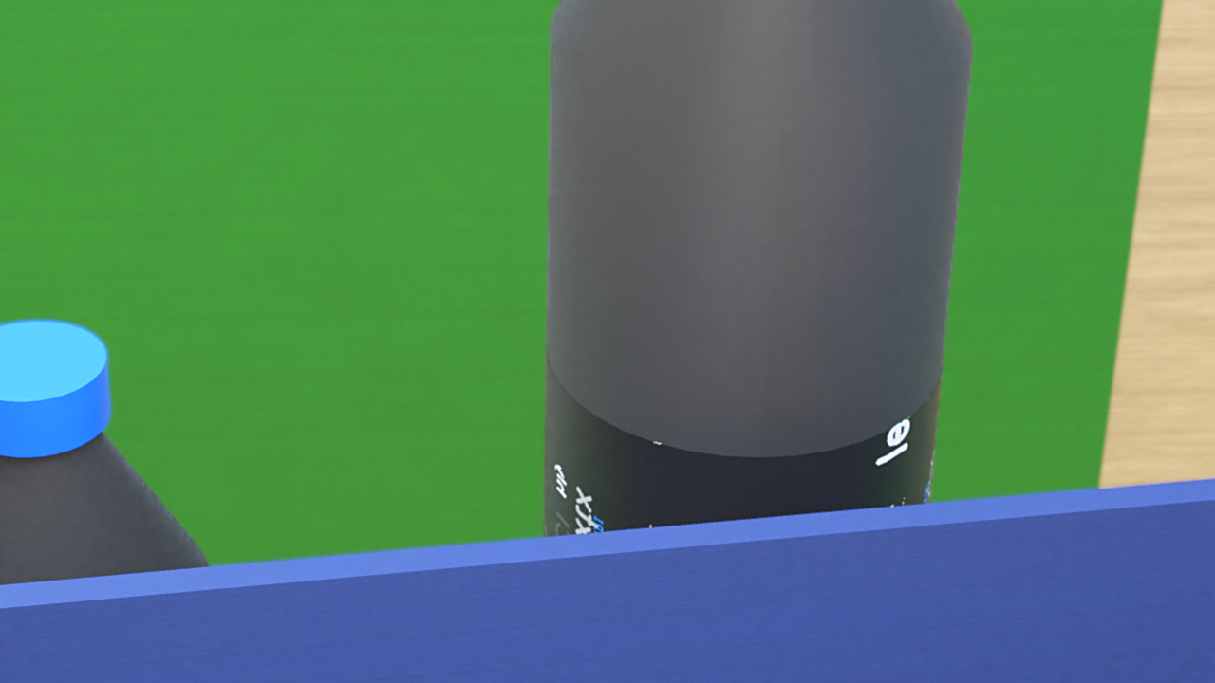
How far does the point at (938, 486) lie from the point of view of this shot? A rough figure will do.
Roughly 194 centimetres.
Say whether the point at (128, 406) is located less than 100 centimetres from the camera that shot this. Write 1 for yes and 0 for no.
0
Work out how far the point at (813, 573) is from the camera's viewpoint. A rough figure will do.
Roughly 58 centimetres.
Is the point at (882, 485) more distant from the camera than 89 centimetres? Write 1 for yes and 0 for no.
0
